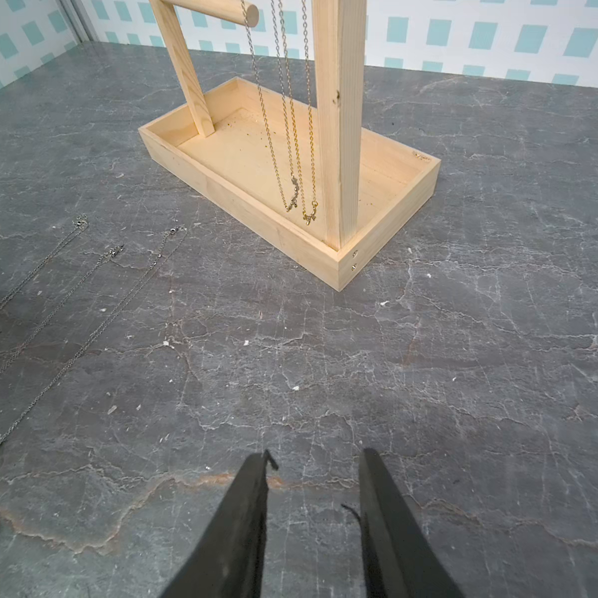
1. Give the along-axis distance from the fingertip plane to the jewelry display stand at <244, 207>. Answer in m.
About 0.255m along the axis.
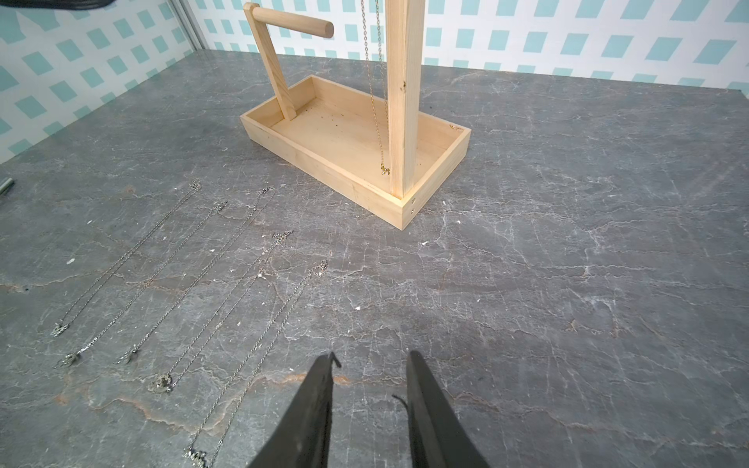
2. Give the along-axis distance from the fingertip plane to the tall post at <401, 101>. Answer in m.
About 0.162m along the axis.
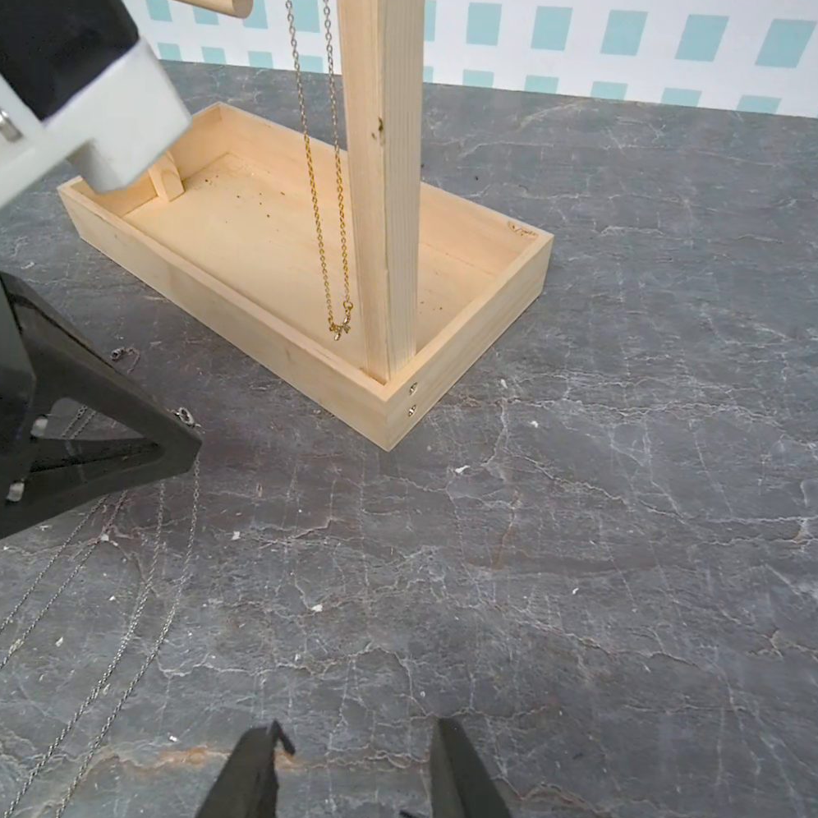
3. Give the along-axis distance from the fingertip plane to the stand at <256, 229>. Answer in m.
About 0.370m along the axis.
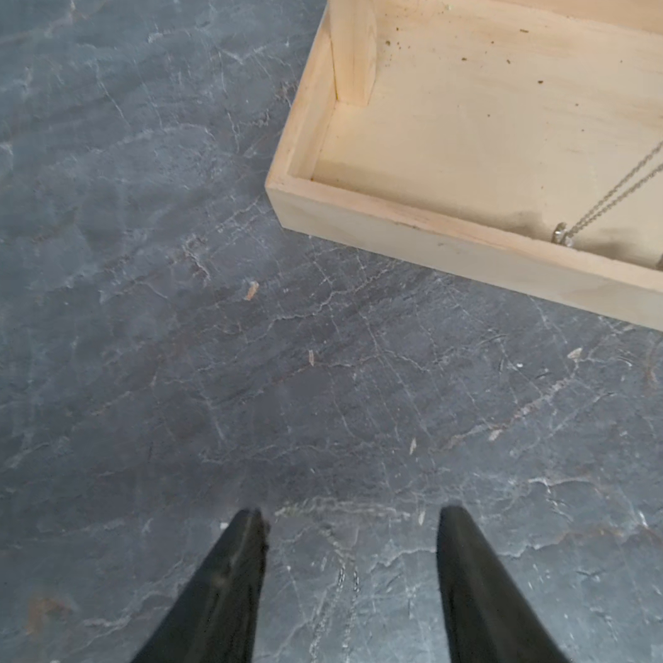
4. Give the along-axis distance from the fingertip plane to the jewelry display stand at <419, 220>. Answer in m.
About 0.089m along the axis.
